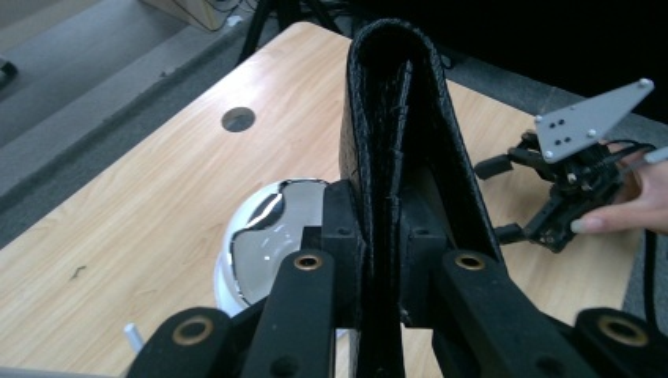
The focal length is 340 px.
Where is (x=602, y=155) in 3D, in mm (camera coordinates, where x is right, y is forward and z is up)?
(230, 291, 29)

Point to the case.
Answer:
(402, 118)

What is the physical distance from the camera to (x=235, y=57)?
4.945ft

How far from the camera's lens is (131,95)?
1.341m

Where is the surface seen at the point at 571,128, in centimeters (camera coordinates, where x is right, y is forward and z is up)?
(20.5, 29.4, 5.3)

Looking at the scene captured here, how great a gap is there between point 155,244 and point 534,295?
423 mm

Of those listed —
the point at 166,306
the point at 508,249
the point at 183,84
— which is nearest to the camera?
the point at 166,306

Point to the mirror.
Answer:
(263,237)

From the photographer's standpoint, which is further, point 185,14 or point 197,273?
point 185,14

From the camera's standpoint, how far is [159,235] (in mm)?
402

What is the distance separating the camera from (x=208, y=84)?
1.421 metres

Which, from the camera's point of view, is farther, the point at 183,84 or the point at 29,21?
the point at 183,84

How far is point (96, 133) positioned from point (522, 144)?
1.418 metres

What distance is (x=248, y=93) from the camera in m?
0.523

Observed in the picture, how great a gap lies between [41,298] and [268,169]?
0.283 metres

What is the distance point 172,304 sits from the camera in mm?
360

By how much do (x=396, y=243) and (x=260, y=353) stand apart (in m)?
0.044

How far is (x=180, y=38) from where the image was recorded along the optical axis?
1521 millimetres

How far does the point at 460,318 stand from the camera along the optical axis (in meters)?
0.062
